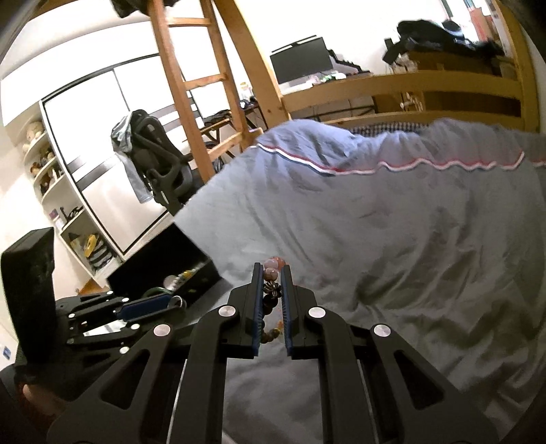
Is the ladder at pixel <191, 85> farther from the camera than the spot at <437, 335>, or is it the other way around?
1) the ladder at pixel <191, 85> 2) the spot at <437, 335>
1

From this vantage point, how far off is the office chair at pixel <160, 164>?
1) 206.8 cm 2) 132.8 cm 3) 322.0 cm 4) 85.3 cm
2

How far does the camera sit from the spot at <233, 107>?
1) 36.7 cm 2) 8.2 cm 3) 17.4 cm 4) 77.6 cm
4

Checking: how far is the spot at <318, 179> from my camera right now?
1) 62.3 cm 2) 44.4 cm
2

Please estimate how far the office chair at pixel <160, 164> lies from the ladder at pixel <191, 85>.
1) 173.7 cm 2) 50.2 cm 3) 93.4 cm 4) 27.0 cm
3

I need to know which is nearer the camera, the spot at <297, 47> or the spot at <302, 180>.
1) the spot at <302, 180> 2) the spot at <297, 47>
1

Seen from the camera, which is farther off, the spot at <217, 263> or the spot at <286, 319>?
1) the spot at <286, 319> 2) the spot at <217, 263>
2

